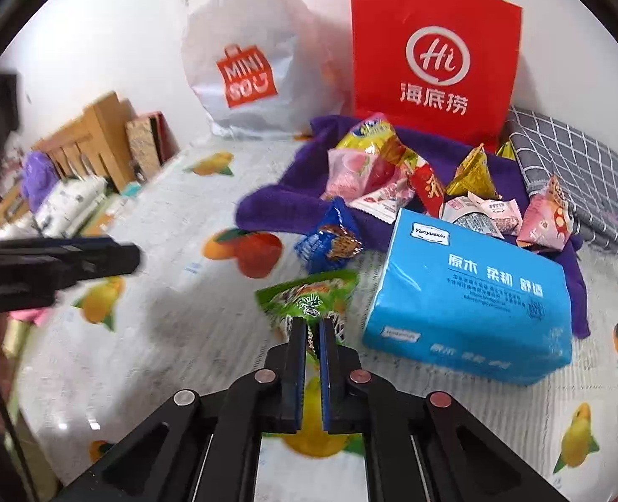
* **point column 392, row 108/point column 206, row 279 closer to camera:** point column 206, row 279
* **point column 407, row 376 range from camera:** 156 millimetres
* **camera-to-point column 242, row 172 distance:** 330 millimetres
